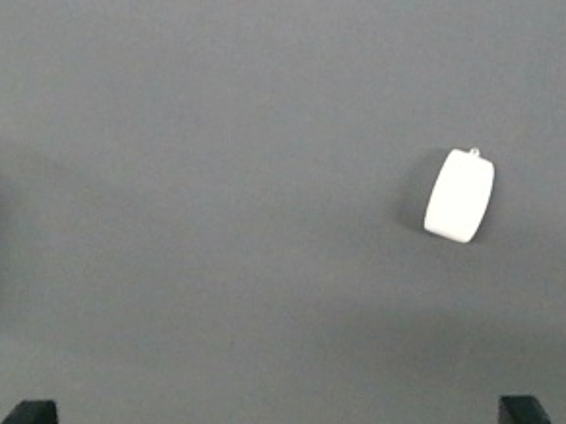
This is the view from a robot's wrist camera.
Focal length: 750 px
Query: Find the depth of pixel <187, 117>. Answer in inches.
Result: About 21.9 inches
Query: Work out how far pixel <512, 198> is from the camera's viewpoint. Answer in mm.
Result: About 539 millimeters
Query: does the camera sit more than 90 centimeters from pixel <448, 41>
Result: No
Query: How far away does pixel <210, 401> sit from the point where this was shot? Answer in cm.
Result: About 61.0 centimeters
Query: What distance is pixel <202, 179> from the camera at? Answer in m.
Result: About 0.566 meters
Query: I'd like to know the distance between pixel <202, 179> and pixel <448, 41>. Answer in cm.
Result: About 20.6 centimeters
